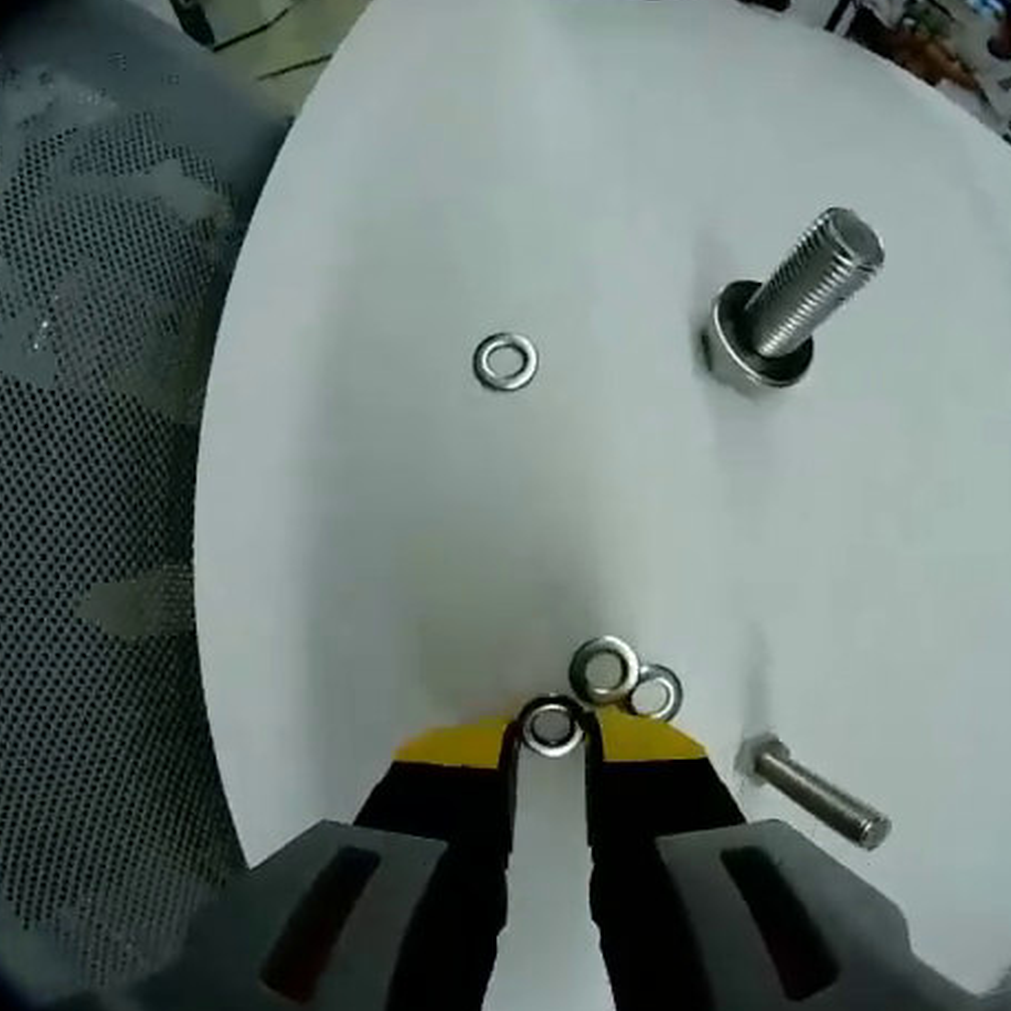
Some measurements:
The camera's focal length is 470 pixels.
In terms of the image's left and right, which way does the threaded stud go to reach the single washer @ (x=504, y=365)?
a. right
b. left
b.
Taking the single washer @ (x=504, y=365) as the fixed target, in which direction, right or left, must the loose bolt travel within the frame?
a. left
b. right
a.
To be placed on the threaded stud, does the small steel washer @ (x=550, y=731) have to go down or up in the frame?
a. up
b. down
a.
Please state whether the threaded stud is down or up from the loose bolt in the image frame.
a. up
b. down
a.
